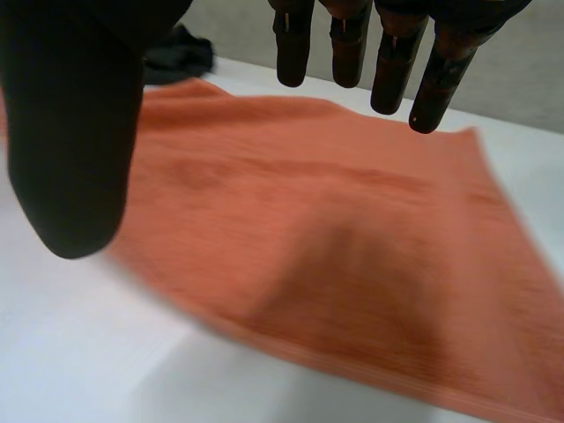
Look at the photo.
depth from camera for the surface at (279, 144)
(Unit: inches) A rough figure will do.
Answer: 15 inches
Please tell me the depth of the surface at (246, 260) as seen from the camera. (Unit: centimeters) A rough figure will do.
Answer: 23 centimeters
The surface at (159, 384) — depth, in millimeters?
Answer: 159 millimeters
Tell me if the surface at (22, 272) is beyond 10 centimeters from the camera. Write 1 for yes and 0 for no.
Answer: 1
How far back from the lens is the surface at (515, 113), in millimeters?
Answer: 587 millimeters
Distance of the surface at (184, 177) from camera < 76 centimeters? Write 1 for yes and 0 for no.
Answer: 1
